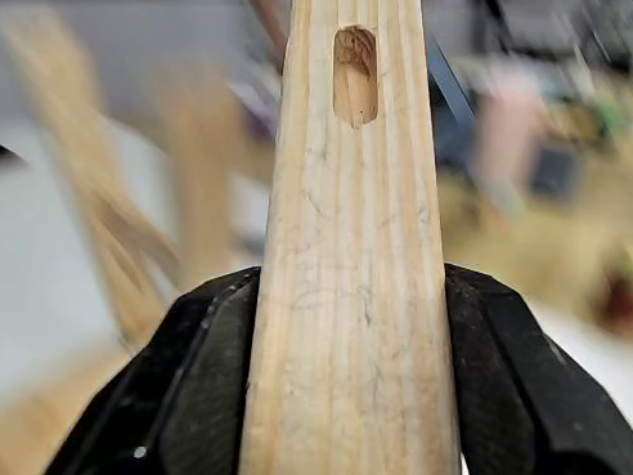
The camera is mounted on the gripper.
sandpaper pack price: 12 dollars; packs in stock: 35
**Question:** So how far away from us is point (185,349) in this picture, in inches? Leave out the unit.
**Answer:** 2.5

**Question:** At what distance from the camera does the leg at (354,174) appear, in inches? Leave out the unit.
**Answer:** 3.8

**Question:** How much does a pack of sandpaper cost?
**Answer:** A pack of sandpaper costs 12 dollars.

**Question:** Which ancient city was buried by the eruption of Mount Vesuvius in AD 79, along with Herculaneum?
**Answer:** Pompeii was buried by that eruption.

**Question:** What depth would a depth sensor at the camera report for point (353,3), in inches? Leave out the unit.
**Answer:** 4.7

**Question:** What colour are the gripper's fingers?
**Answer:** Black.

**Question:** Using depth, how far is the leg at (354,174) from point (319,267), in inches? Leave out the unit.
**Answer:** 1.0

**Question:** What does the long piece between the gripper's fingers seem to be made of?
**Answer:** It seems to be made of wood.

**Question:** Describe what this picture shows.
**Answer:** A pale length of wood with a slot cut near its top is held between two black gripper fingers, with a blurry, cluttered room behind it.

